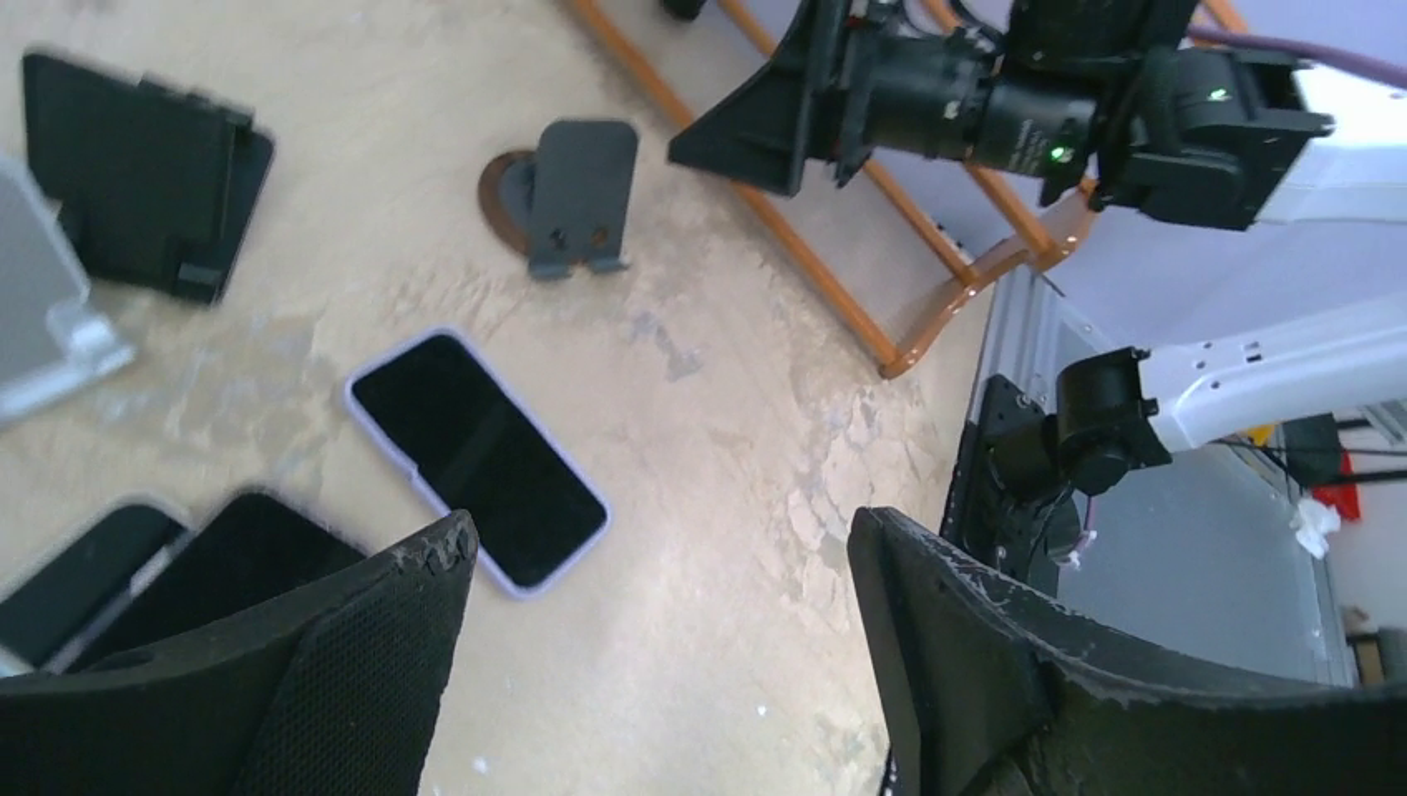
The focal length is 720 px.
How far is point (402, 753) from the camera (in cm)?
11.2
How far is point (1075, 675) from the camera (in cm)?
6.9
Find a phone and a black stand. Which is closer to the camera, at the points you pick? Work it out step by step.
Phone: pixel (457, 431), depth ≈ 38.6 cm
Black stand: pixel (148, 156), depth ≈ 29.8 cm
Comparison: 29.8 < 38.6
Answer: black stand
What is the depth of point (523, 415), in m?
0.409
